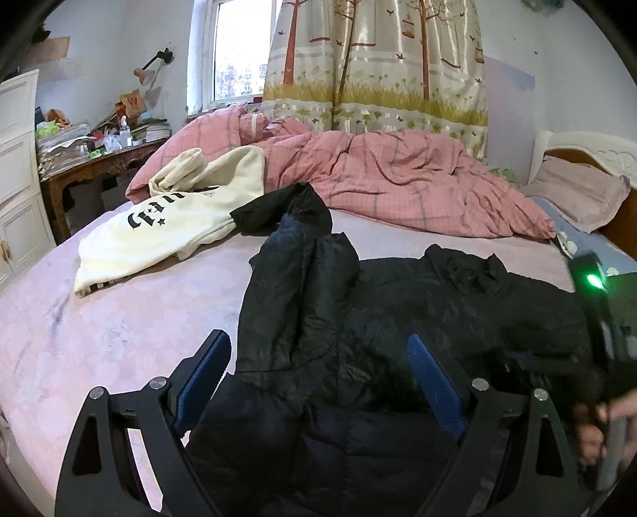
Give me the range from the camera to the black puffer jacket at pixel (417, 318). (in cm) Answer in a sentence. The depth of the black puffer jacket at pixel (417, 318) is 26.6 cm.
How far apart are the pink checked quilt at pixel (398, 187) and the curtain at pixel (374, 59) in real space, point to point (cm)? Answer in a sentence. A straight line from the pink checked quilt at pixel (398, 187) to the curtain at pixel (374, 59) would be 78.9 cm long.
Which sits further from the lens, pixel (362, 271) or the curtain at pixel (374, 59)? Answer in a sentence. Of the curtain at pixel (374, 59) and pixel (362, 271), the one farther from the camera is the curtain at pixel (374, 59).
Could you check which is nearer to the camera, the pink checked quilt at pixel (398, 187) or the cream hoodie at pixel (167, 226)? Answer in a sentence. For the pink checked quilt at pixel (398, 187) versus the cream hoodie at pixel (167, 226), closer to the camera is the cream hoodie.
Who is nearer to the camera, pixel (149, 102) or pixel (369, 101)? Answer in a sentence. Between pixel (149, 102) and pixel (369, 101), the one that comes first in depth is pixel (369, 101).
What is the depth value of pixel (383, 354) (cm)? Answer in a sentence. By my estimate, pixel (383, 354) is 22.1 cm from the camera.
